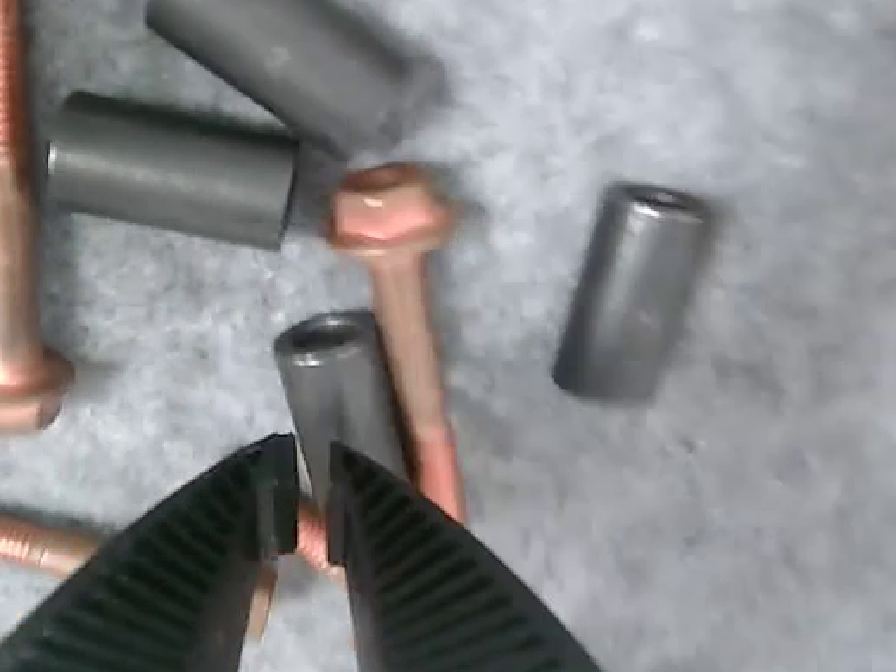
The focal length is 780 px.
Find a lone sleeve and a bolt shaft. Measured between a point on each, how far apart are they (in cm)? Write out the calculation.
Lone sleeve: pixel (632, 289), depth ≈ 12.6 cm
Bolt shaft: pixel (411, 351), depth ≈ 13.3 cm
Difference in the image plane ≈ 3.7 cm
Depth difference = 13.3 - 12.6 = 0.7 cm
Distance = √(difference in the image plane² + depth difference²) = √(3.7² + 0.7²) = 3.8 cm
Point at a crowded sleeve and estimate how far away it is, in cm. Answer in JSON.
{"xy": [342, 391], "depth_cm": 13.0}
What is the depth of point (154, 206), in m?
0.115
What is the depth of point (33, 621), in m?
0.086
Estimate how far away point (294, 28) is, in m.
0.104
